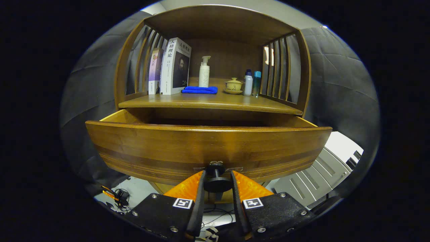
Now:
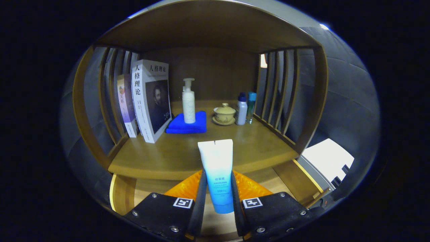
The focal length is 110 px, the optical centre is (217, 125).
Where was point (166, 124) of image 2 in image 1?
[182, 87]
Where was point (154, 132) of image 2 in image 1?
[173, 87]
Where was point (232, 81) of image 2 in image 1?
[241, 65]
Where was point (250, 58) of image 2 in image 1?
[255, 49]
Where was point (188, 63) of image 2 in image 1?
[207, 50]
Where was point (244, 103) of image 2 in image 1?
[250, 76]
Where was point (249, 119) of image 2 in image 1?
[255, 93]
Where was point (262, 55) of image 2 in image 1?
[265, 47]
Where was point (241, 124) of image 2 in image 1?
[247, 94]
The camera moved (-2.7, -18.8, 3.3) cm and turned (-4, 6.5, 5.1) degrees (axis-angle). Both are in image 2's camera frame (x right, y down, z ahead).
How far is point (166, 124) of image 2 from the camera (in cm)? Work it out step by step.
Match in image 1: (182, 87)
Lens distortion: too large to triangulate
Depth by eye: about 36.9 cm
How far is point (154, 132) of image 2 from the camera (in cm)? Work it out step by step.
Match in image 1: (173, 87)
Lens distortion: too large to triangulate
Depth by eye: about 28.6 cm
